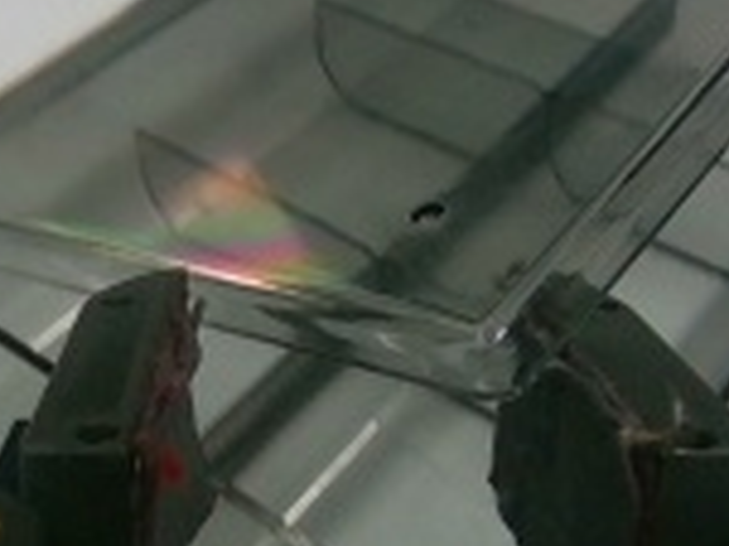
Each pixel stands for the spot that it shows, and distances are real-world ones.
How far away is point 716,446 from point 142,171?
0.526 ft

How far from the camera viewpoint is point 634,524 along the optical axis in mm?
76

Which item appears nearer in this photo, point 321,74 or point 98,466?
point 98,466

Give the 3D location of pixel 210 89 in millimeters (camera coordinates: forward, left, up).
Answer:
(225, 34, 39)

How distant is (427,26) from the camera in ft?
0.90

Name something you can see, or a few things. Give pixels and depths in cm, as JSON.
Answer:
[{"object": "raised lid", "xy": [485, 60], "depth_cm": 26.0}]

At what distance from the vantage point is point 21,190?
190 millimetres

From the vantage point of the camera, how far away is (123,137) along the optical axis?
20.8 centimetres

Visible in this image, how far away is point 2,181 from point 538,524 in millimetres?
128

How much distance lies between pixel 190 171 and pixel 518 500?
144 mm

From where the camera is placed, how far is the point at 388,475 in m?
0.18

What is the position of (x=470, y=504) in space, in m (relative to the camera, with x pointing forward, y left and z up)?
(0.179, -0.018, -0.039)

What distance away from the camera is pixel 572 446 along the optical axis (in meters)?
0.09

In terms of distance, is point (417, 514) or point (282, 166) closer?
point (417, 514)

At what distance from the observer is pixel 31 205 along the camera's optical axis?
0.637ft

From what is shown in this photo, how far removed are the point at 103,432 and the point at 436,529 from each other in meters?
0.11

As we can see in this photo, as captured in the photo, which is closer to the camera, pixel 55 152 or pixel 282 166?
pixel 55 152

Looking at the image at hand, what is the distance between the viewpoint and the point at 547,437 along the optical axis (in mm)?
91
